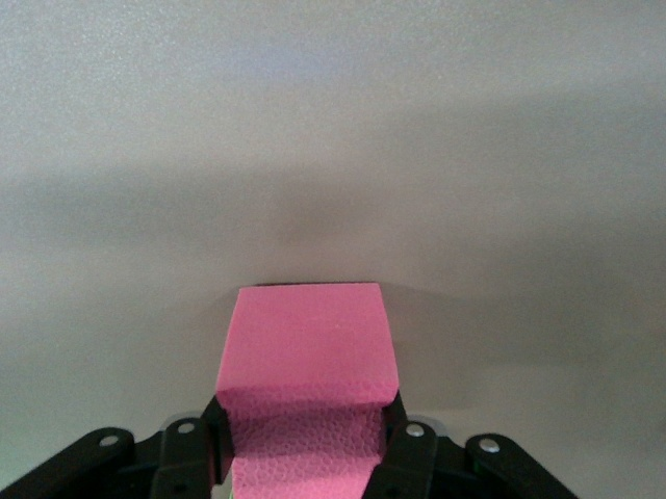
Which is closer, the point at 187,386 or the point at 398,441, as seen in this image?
the point at 398,441

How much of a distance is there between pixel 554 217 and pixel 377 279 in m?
0.076

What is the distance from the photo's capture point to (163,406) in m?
0.203

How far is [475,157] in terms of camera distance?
15.3 centimetres

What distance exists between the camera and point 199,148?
15.3 centimetres

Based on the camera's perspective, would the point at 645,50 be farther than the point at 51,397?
No

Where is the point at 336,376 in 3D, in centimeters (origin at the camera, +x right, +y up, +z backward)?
(0.0, -3.8, -12.6)

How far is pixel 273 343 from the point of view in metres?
0.139

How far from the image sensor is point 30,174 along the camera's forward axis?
0.158m

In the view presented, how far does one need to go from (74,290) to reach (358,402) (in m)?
0.137

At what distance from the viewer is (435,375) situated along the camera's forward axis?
0.193 meters

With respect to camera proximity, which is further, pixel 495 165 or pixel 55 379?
pixel 55 379

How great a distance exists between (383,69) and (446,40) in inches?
0.92

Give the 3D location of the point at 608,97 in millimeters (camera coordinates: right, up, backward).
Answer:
(98, 57, -144)

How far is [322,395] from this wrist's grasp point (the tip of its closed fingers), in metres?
0.044

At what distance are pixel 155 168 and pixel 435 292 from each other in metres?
0.126

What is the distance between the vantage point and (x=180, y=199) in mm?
161

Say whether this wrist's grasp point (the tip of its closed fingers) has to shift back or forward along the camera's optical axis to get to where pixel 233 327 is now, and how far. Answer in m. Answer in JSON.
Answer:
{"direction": "back", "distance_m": 0.018}

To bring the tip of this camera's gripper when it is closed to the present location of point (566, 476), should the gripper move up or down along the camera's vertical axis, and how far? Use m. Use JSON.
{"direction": "down", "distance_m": 0.059}

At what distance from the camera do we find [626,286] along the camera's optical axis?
17.4cm

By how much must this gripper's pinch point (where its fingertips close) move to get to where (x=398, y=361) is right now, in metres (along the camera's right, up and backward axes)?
(0.039, 0.012, -0.025)

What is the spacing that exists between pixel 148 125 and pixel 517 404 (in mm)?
208

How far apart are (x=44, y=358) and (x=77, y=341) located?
0.069ft

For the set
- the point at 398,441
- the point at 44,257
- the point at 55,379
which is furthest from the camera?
the point at 55,379

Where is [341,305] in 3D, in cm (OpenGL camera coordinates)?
(0.2, -2.0, -15.7)

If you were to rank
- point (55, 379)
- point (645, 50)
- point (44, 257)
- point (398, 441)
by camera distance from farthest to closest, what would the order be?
point (55, 379)
point (44, 257)
point (645, 50)
point (398, 441)

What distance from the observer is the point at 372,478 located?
3.47 inches
